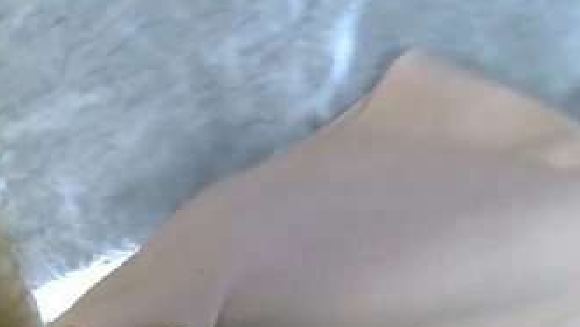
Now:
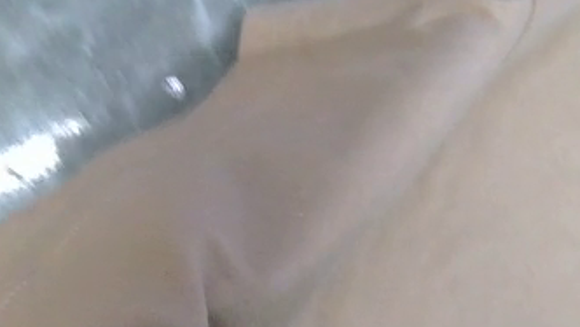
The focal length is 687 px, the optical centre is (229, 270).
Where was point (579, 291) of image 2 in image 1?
out of view
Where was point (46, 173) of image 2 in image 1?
out of view
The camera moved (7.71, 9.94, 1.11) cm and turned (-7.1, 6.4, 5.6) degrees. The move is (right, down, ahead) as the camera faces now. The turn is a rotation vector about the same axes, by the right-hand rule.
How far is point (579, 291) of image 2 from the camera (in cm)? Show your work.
Same point in image 1: out of view, so can't triangulate
Depth by eye ≈ 31.9 cm
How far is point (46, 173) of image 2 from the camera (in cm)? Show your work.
Same point in image 1: out of view, so can't triangulate
Depth by eye ≈ 26.5 cm
